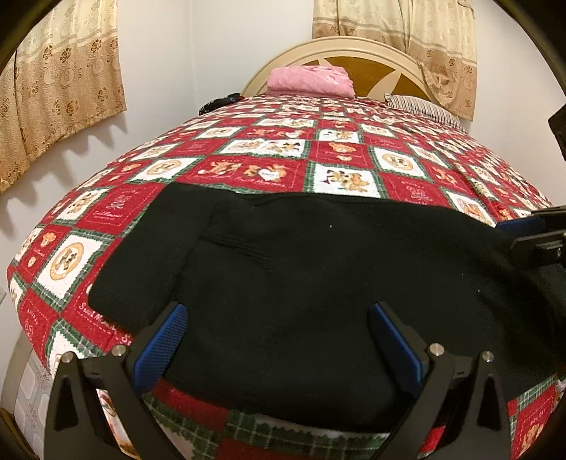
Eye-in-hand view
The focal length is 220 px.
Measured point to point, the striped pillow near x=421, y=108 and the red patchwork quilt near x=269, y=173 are 150 cm apart.
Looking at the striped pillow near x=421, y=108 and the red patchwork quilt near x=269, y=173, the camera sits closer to the red patchwork quilt.
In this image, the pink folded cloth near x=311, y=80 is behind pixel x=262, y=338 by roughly 97 cm.
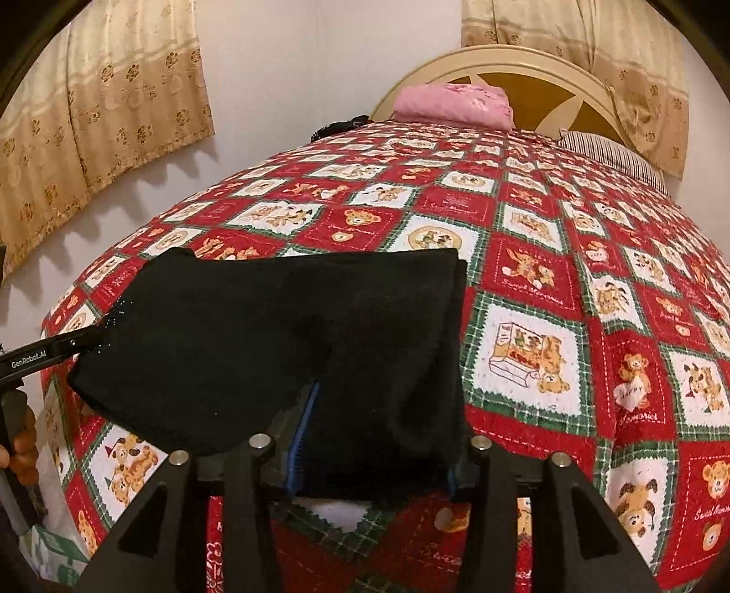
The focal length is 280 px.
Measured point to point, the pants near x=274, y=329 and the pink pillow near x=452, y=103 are 132 cm apart.
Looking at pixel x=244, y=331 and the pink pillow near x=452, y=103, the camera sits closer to pixel x=244, y=331.
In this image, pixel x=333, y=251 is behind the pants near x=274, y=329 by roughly 9 cm.
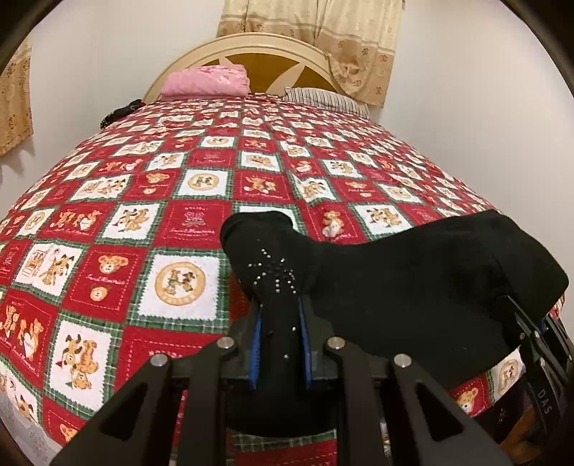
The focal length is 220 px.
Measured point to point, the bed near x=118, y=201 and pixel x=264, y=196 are 24 cm apart.
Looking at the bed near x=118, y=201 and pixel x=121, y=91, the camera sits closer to the bed near x=118, y=201.
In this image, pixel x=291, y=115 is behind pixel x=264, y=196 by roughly 51 cm.
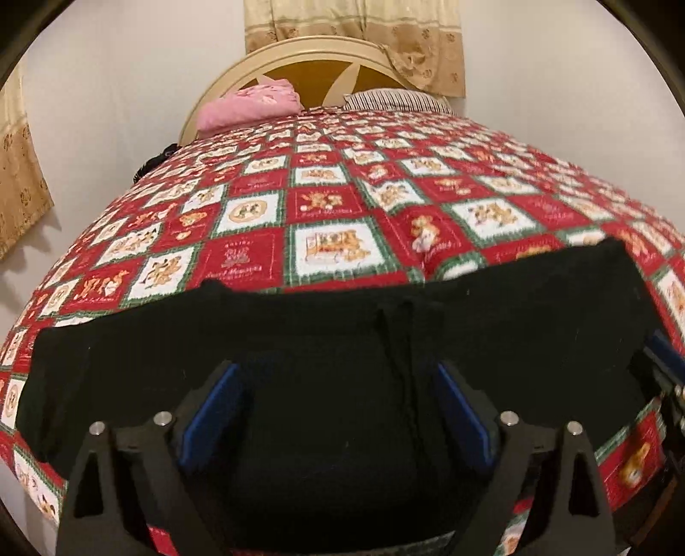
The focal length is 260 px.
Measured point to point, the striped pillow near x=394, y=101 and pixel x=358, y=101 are 20 cm apart.
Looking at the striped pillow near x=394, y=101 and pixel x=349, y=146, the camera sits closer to pixel x=349, y=146.
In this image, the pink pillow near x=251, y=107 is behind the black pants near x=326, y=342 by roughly 91 cm.
